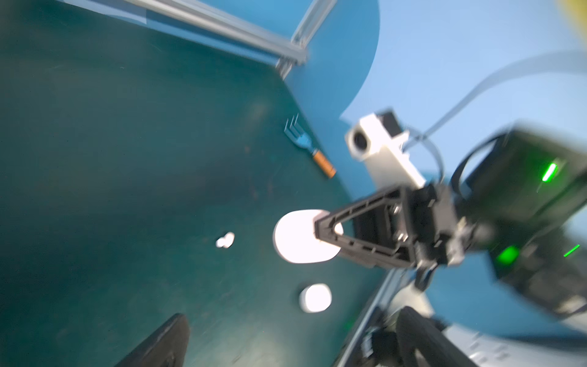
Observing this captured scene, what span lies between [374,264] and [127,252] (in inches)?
11.37

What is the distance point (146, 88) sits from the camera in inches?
14.40

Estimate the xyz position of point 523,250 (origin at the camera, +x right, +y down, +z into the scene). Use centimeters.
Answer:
(22.2, 3.9, 19.4)

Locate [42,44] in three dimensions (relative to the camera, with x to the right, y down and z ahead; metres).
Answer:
(-0.351, -0.216, 0.296)

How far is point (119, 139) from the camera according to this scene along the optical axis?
1.001 ft

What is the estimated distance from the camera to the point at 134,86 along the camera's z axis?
353 millimetres

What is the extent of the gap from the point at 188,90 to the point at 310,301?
45.6cm

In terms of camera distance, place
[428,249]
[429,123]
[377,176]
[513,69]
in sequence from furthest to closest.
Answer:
[429,123] → [513,69] → [377,176] → [428,249]

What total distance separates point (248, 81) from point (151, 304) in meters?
0.529

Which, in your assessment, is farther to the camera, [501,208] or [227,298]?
[227,298]

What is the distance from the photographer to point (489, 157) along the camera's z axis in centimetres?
19.4

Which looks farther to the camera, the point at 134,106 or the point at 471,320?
the point at 471,320

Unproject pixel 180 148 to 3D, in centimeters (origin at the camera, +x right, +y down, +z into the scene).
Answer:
(-18.9, -9.1, 35.8)

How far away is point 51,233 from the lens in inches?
8.85

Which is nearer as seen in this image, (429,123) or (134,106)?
(134,106)

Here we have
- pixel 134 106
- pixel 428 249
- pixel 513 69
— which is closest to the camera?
pixel 428 249

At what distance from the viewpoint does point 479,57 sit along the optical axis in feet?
1.415

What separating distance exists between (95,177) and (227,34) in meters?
0.406

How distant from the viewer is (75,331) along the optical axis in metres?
0.207

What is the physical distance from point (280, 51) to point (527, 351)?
77.9 centimetres

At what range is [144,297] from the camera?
25.1 cm

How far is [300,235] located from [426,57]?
564 mm

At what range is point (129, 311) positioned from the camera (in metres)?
0.238
